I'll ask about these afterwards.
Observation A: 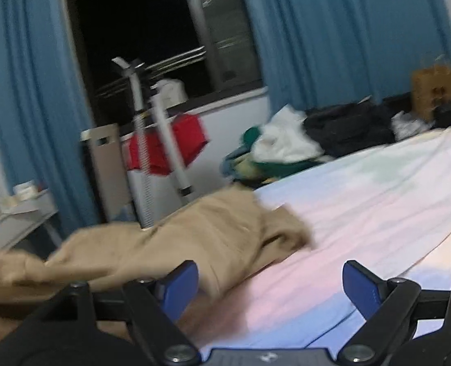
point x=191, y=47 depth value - 1.8 m
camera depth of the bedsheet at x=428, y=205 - 0.4 m
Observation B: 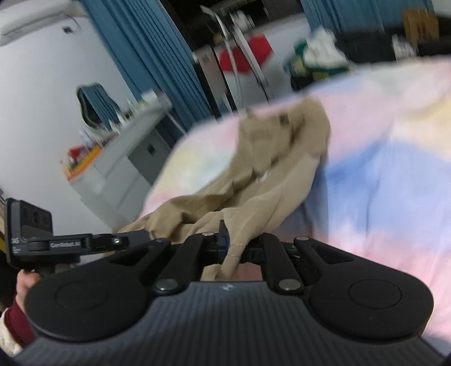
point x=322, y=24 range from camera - 1.2 m
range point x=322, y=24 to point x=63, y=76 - 2.2 m
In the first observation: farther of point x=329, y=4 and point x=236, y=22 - point x=236, y=22
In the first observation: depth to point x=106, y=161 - 1.1 m
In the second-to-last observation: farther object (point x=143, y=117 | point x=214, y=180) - point x=214, y=180
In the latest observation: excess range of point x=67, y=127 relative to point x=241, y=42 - 0.2 m
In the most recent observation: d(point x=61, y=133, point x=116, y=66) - 1.1 m
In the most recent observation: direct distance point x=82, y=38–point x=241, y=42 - 1.7 m
